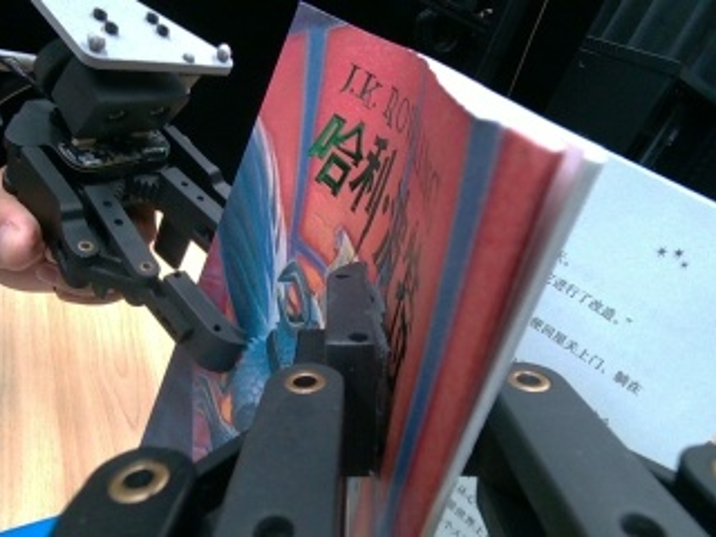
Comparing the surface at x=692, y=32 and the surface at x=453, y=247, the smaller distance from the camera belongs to the surface at x=453, y=247.
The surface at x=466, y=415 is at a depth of 2.3 inches.
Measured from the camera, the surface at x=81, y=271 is 7.6 inches away.
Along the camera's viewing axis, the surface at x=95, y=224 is 7.9 inches out.
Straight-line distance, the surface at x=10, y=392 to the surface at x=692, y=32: 106.5 inches.
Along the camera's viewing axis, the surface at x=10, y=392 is 11.8 inches out.
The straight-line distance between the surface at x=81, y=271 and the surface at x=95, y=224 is 0.8 inches.
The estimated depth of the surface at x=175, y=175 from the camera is 9.1 inches.
